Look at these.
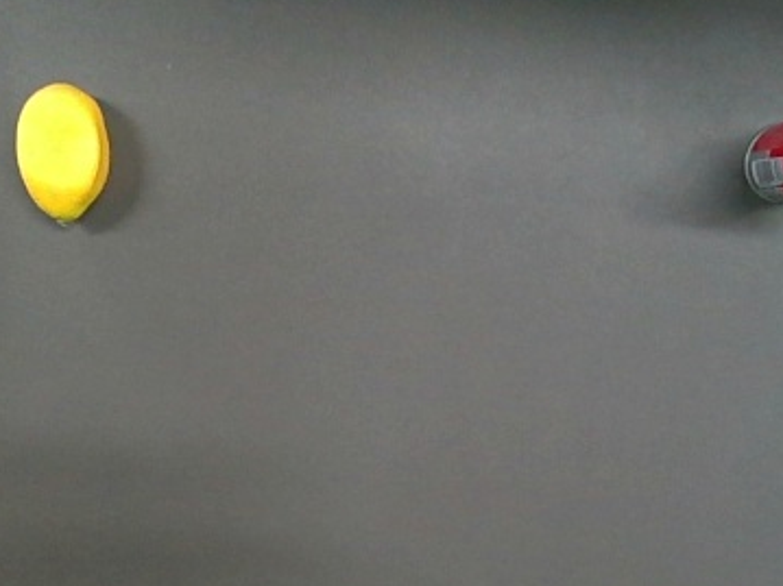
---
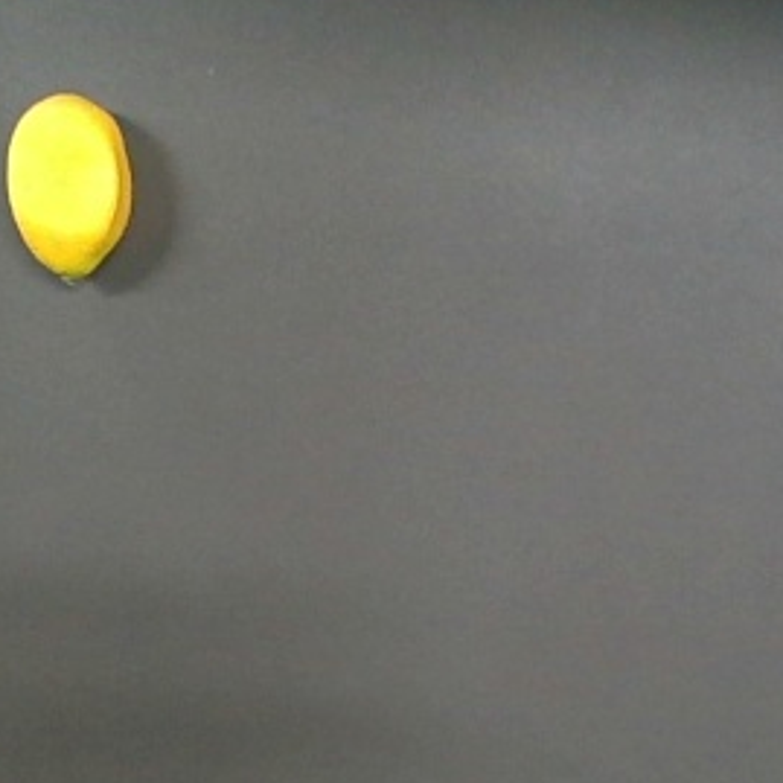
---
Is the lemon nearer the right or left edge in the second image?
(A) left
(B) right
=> A
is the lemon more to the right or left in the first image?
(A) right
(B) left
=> B
